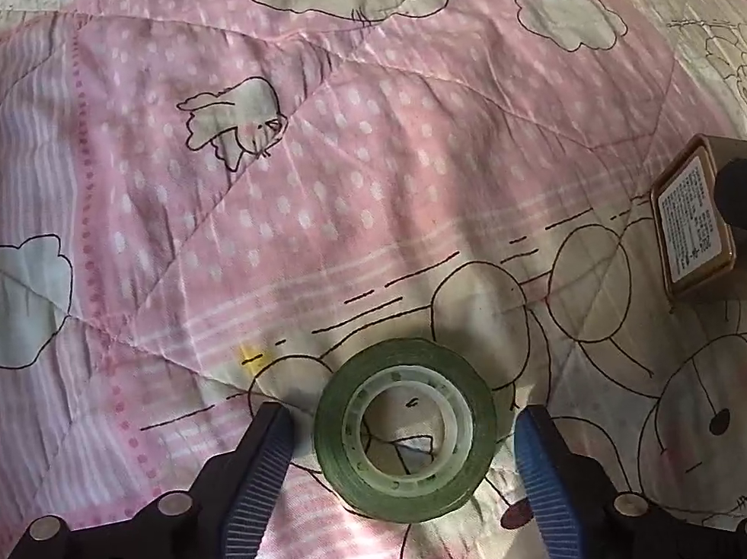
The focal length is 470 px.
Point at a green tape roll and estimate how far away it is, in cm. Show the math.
Position in the image: (339, 430)
Opposite edges: (341, 497), (471, 366)
Size in the image = √((471 − 341)² + (497 − 366)²) = 185 px
True size ≈ 4.9 cm
Distance = focal length × true size / size in the image = 470 × 4.9 / 185 = 12.4 cm
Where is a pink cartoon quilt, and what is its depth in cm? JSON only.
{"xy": [327, 157], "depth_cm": 14.2}
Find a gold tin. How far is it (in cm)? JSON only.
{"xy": [693, 225], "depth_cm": 13.0}
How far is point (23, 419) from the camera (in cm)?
10.4
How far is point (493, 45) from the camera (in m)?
0.17
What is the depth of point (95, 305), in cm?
11.8
